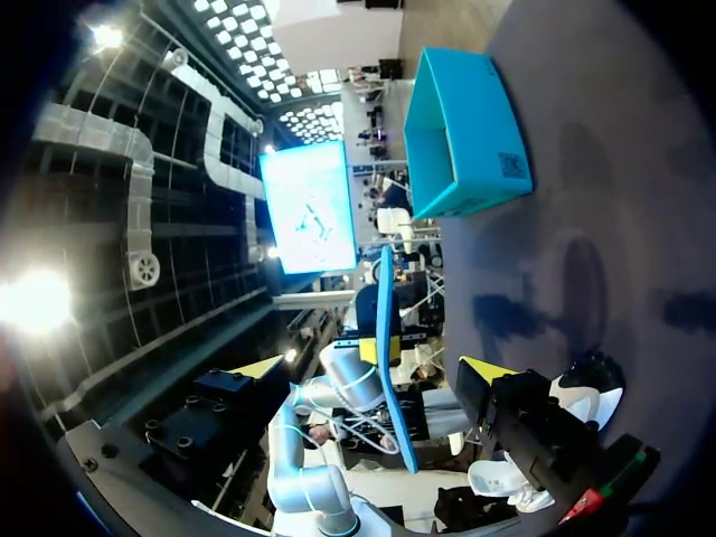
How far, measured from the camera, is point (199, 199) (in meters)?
3.900

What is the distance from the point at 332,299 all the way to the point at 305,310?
1.263 meters

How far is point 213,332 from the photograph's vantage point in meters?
4.164

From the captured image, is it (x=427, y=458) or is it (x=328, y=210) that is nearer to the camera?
(x=328, y=210)

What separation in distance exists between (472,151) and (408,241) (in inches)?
97.52

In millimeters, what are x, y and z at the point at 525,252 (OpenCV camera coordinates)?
(267, -40, 352)

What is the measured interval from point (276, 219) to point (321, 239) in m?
0.392

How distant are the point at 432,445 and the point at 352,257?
92.17 inches

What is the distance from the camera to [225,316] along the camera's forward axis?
480.9cm

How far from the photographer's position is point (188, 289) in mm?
3726

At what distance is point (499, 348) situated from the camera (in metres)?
0.464

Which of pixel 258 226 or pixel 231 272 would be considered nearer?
pixel 231 272

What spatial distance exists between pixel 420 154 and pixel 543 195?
0.444 m

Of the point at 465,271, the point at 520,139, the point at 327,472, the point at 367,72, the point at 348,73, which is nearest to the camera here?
the point at 520,139

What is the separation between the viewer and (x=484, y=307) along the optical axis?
0.544 meters

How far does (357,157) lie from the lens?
6359mm

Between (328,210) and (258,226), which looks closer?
(328,210)

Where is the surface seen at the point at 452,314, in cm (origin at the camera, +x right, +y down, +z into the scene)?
(29.3, 14.7, 83.3)

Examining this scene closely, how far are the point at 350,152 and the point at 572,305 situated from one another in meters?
7.188

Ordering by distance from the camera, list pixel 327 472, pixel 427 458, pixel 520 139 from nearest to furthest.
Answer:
pixel 520 139 → pixel 327 472 → pixel 427 458

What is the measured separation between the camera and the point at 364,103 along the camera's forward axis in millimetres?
5933

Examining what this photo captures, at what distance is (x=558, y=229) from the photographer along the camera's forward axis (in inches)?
10.03

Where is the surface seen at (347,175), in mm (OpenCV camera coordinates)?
(-184, -704, 1547)
